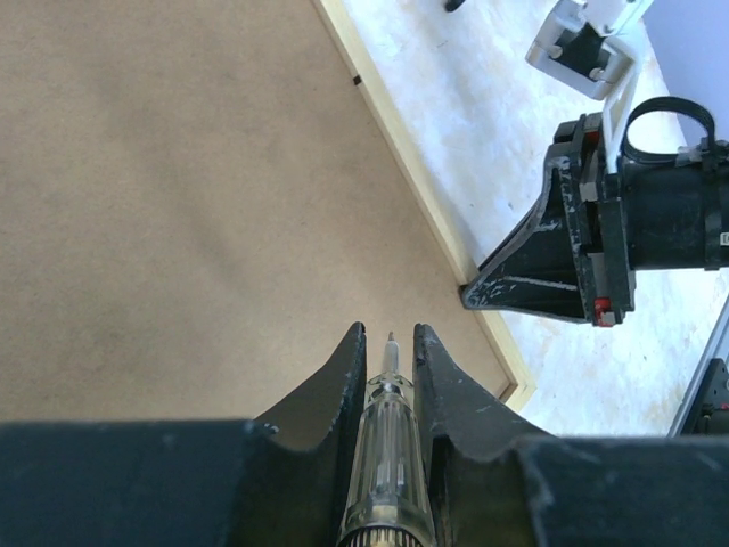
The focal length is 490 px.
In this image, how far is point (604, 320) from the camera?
25.5 cm

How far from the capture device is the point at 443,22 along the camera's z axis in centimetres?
35.5

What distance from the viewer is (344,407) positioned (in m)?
0.089

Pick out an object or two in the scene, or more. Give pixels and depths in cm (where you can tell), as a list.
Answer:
- board (107, 195): 21.2 cm
- clear-handled screwdriver (388, 456)

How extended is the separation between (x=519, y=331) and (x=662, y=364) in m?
0.240

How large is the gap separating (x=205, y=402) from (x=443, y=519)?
0.590ft

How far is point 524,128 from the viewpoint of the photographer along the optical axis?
39.8 cm

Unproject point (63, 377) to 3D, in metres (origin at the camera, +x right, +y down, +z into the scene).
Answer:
(-0.116, 0.040, 0.195)

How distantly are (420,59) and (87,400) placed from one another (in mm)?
282

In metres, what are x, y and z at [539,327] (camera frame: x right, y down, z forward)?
(0.138, 0.043, 0.380)

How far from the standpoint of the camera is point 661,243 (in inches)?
9.06

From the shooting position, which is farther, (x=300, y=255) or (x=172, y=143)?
(x=300, y=255)

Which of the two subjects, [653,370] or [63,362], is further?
[653,370]

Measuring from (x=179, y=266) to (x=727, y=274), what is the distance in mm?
707

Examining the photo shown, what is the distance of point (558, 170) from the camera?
0.232m

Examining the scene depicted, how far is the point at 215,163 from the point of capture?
9.44 inches

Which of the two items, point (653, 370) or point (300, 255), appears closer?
point (300, 255)

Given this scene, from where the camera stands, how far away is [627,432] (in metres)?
0.438
